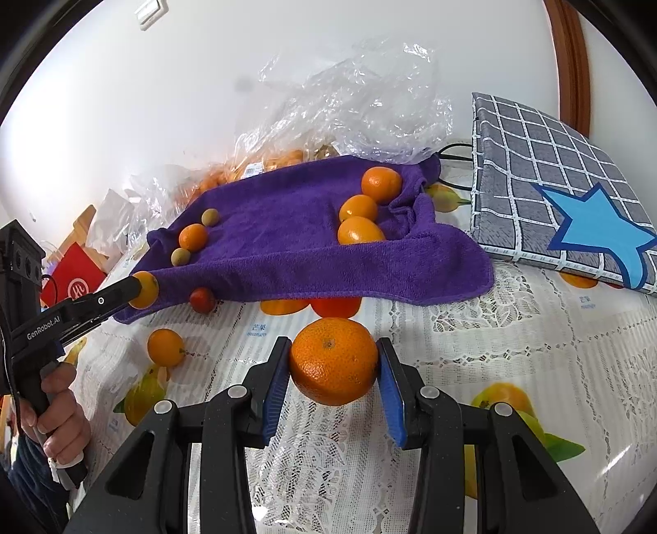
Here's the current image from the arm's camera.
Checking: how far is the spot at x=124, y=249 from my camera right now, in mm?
526 mm
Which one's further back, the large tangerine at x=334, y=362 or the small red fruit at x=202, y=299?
the small red fruit
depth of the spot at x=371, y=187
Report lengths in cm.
23.9 cm
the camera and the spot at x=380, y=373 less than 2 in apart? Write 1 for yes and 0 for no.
0
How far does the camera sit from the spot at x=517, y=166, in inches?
8.1 in
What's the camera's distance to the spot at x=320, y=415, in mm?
124 mm
